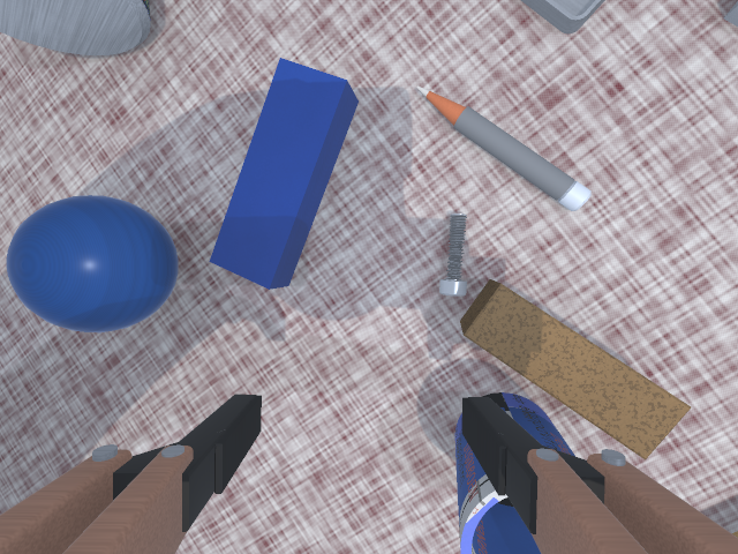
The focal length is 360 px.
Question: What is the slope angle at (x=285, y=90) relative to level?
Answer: 0 degrees

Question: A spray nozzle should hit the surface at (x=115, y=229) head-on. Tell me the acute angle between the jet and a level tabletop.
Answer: 26 degrees

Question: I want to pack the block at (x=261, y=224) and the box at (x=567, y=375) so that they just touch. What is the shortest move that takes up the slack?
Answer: 8.9cm

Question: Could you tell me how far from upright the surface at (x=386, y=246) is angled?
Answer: 90 degrees

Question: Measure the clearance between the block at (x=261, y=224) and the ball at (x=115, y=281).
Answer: 2.0cm

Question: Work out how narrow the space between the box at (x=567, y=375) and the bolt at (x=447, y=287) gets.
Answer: 0.5cm

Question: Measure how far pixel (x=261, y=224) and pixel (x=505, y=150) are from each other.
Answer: 11.6cm

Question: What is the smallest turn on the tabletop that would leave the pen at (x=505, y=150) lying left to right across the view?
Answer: 38 degrees

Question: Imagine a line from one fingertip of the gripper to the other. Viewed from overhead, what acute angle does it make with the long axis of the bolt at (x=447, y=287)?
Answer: 87 degrees

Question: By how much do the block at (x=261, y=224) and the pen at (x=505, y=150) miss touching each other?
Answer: 2.9cm

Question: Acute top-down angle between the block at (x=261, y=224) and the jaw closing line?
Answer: 68 degrees

